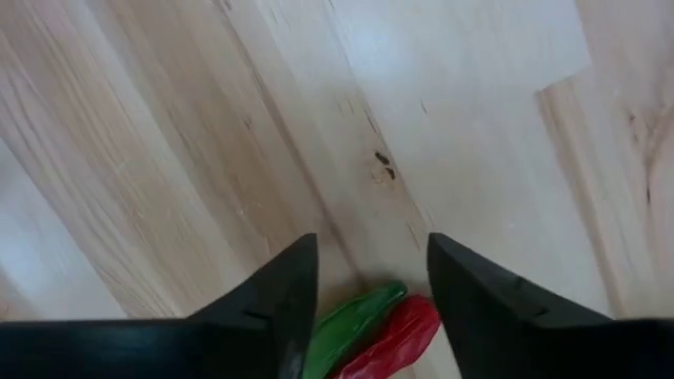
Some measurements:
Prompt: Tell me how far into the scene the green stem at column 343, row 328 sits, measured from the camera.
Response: The green stem at column 343, row 328 sits about 11.3 centimeters away.

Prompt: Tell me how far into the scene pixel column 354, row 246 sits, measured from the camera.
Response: Pixel column 354, row 246 sits about 11.6 centimeters away.

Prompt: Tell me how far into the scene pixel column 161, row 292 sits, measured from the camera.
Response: Pixel column 161, row 292 sits about 11.6 centimeters away.

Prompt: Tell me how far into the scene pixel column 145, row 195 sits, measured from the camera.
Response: Pixel column 145, row 195 sits about 11.0 centimeters away.

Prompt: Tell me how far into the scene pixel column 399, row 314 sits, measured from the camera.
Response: Pixel column 399, row 314 sits about 11.4 centimeters away.

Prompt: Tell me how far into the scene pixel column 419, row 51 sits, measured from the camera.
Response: Pixel column 419, row 51 sits about 10.4 centimeters away.

